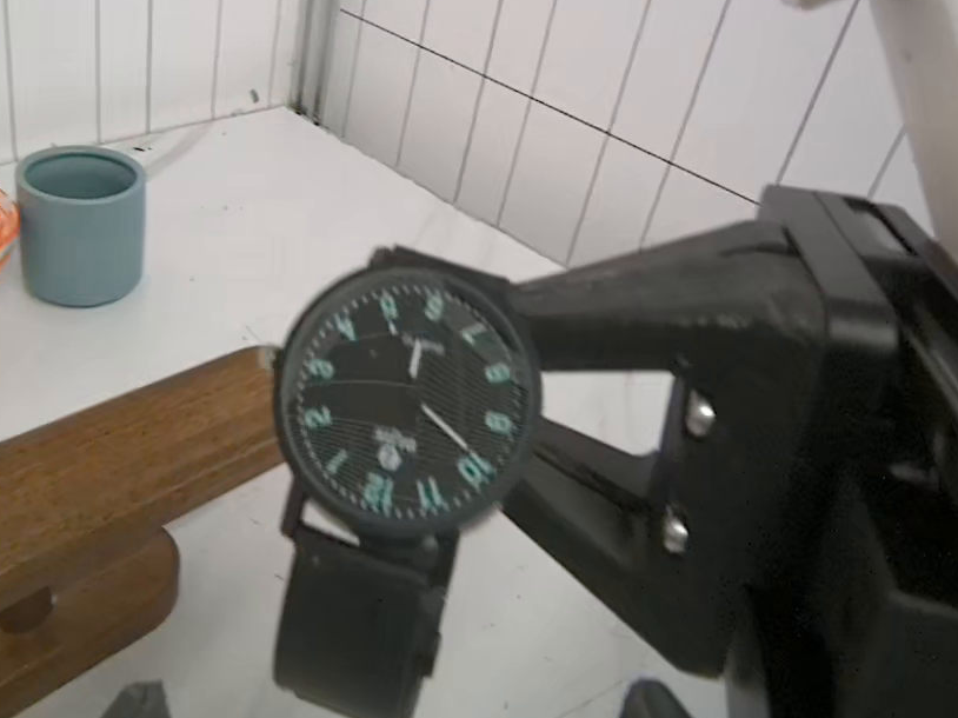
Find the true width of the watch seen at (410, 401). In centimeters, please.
About 3.0 centimeters.

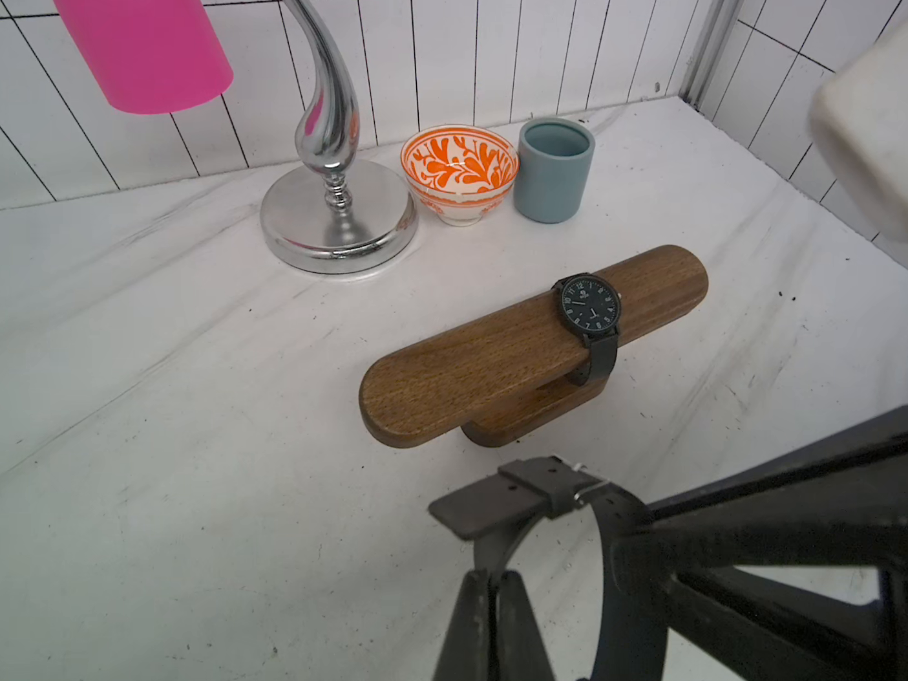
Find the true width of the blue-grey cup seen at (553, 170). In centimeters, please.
About 6.6 centimeters.

